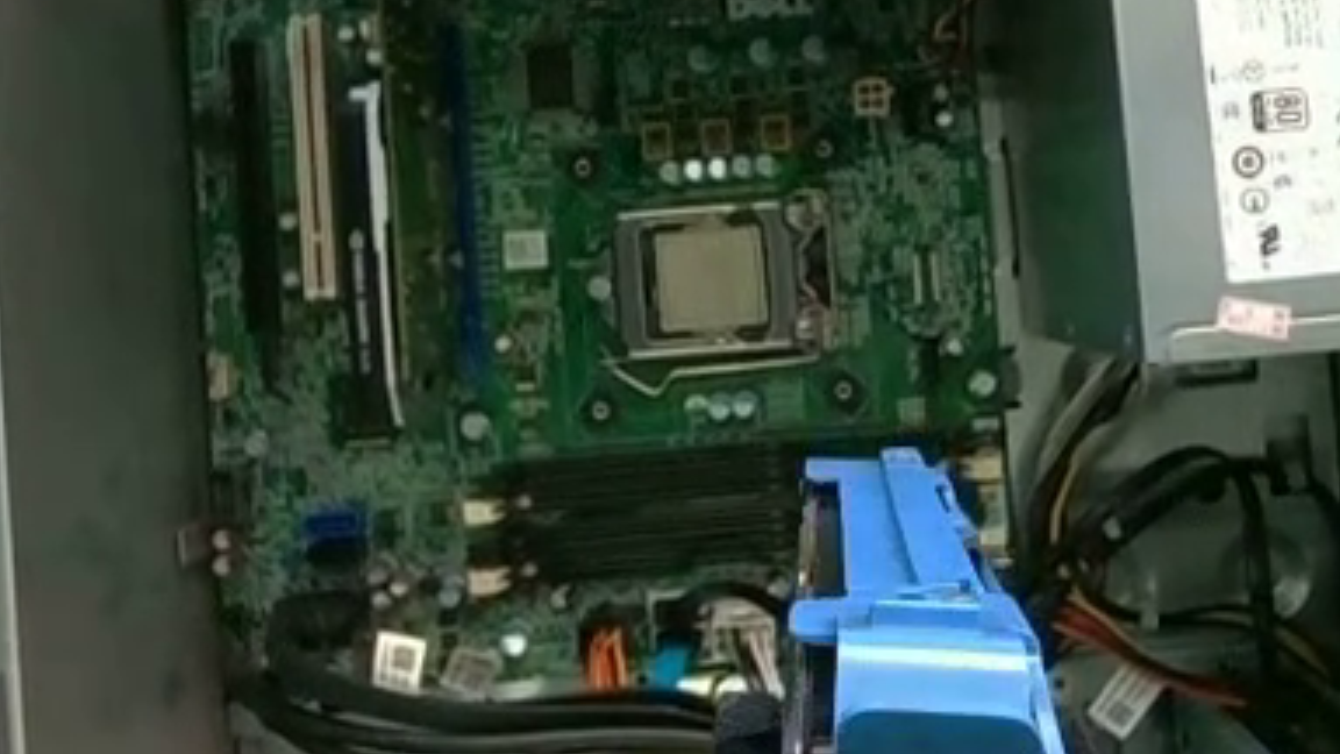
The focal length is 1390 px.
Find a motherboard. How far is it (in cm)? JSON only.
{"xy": [594, 228], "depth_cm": 42.4}
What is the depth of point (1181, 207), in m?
0.29
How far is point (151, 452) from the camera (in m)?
0.39
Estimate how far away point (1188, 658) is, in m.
0.42
